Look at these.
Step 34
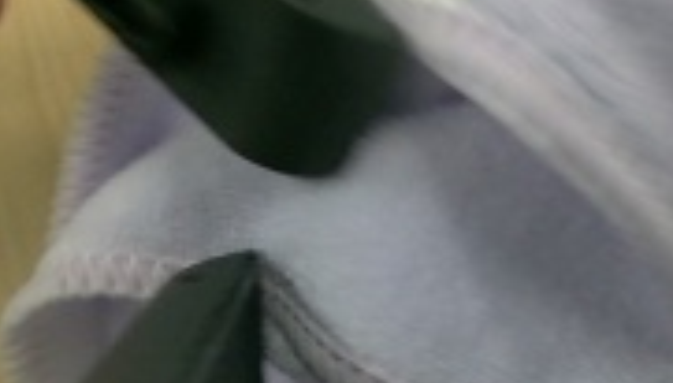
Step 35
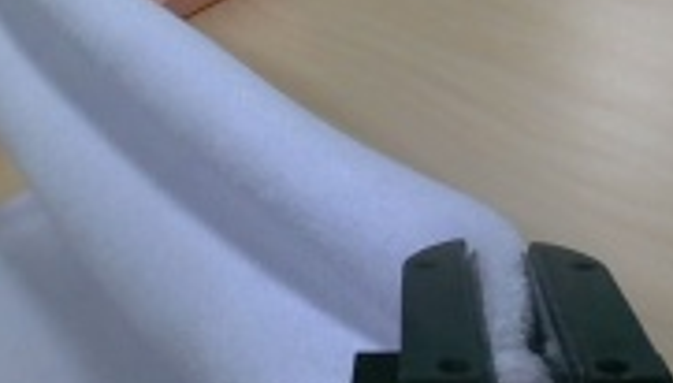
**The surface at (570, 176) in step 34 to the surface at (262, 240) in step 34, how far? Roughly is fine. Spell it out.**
four centimetres

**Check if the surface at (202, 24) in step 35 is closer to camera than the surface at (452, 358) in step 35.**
no

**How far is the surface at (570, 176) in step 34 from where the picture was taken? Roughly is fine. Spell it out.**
eleven centimetres

